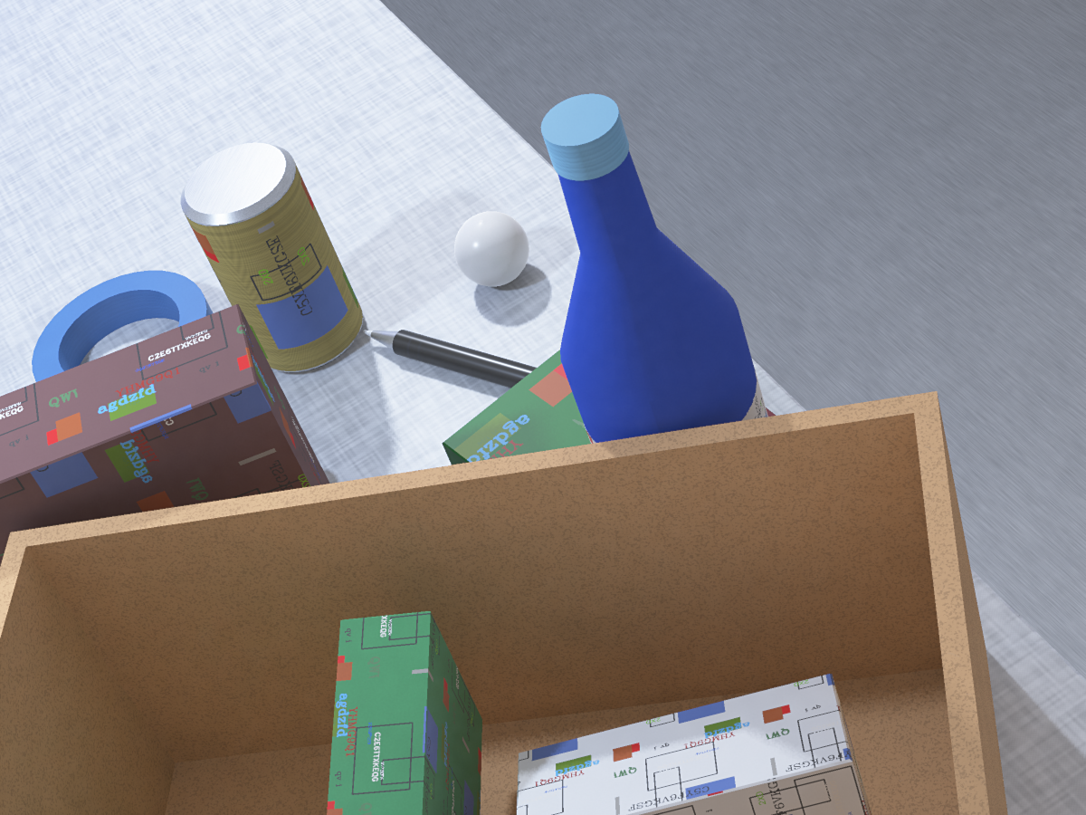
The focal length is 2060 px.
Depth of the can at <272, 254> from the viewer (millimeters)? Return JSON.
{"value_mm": 1114}
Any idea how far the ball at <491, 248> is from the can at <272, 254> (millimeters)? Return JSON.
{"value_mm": 124}
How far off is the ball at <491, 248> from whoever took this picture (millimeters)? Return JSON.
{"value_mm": 1155}
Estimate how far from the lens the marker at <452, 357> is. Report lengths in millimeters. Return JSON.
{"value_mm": 1134}
